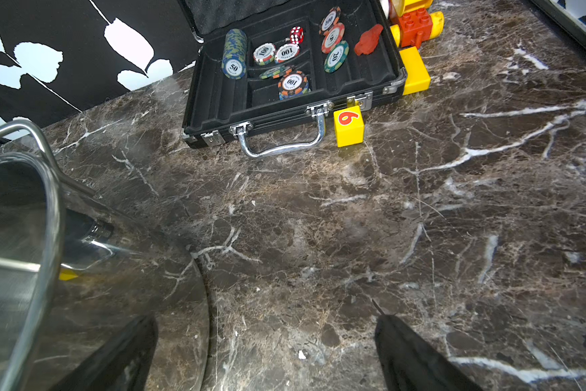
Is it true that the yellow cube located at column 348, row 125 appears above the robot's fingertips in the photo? Yes.
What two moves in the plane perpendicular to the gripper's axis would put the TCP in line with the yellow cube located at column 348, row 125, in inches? It's 3.5 inches to the right and 1.6 inches up in the gripper's frame.
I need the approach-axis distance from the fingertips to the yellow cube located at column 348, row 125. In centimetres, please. The yellow cube located at column 348, row 125 is 18.4 centimetres ahead.
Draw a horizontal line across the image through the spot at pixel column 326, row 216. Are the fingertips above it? No.
